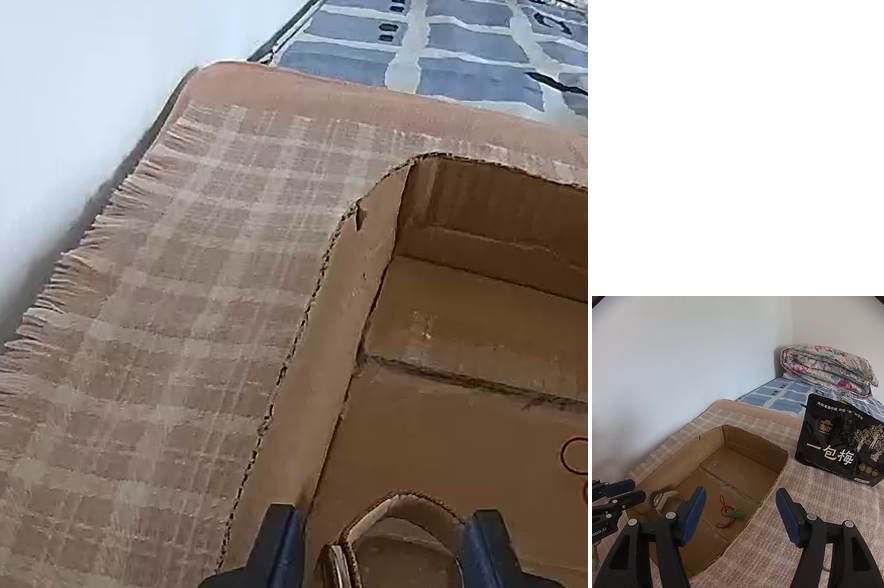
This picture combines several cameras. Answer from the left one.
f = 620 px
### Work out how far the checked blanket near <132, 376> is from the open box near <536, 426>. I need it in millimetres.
174 mm

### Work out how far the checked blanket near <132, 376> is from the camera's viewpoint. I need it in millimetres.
264 mm

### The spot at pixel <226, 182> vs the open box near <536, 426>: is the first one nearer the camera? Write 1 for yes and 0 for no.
0

